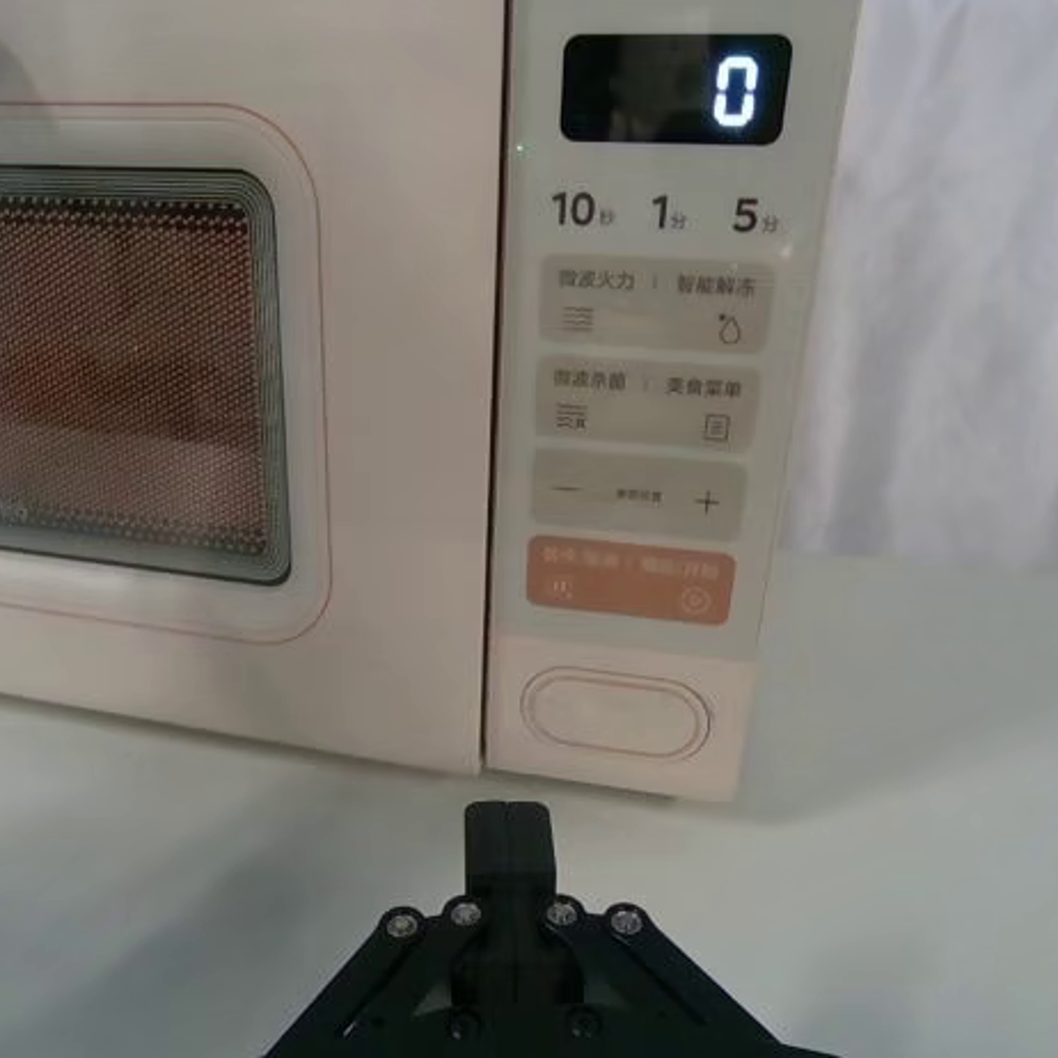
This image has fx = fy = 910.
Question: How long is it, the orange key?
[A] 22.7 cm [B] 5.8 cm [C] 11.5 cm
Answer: B

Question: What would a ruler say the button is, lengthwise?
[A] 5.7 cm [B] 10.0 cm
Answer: A

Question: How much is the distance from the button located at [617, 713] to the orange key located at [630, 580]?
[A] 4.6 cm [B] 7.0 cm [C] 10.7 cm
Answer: A

